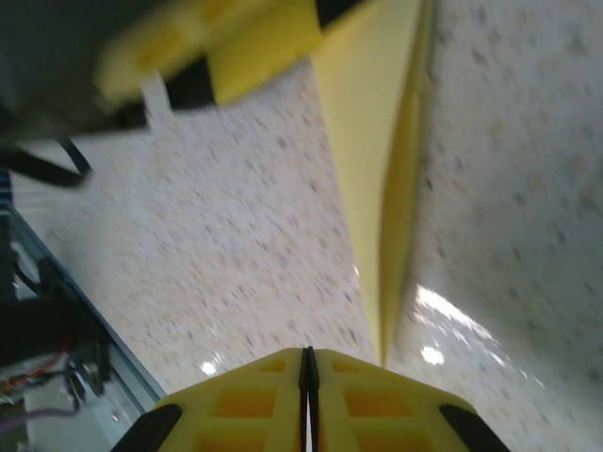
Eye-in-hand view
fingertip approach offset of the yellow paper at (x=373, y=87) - 6 cm
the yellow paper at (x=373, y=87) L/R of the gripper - Right
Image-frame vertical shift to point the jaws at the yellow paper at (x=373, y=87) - Up
